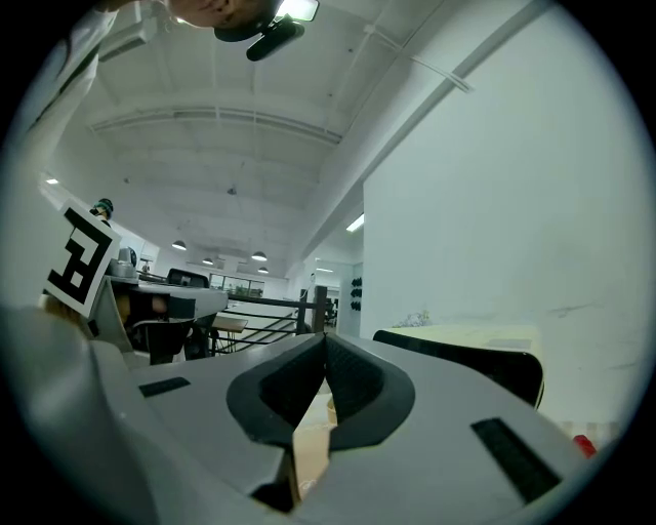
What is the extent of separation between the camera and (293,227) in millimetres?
4924

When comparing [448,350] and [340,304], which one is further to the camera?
[340,304]

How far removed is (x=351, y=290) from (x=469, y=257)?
4092mm

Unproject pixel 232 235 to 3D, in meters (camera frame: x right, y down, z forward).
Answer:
(-3.484, -0.877, 5.056)

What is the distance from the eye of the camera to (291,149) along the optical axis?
230.1cm

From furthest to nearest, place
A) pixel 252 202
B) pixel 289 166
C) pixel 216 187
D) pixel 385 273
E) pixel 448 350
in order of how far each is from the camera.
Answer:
pixel 252 202 → pixel 216 187 → pixel 289 166 → pixel 385 273 → pixel 448 350

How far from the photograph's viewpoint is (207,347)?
91.5cm

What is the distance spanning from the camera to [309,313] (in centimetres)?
326.7

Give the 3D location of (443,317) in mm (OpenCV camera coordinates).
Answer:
(428, 216, 481)

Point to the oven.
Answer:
[483, 353]

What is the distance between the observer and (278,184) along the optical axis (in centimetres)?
315.6

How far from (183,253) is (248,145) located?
5269 millimetres

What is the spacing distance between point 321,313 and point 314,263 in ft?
8.275

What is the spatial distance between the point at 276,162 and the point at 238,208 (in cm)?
218.3

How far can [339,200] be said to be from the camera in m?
1.636

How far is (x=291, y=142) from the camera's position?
2156mm

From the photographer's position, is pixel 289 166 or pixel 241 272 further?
pixel 241 272

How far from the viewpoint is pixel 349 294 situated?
4.379 m
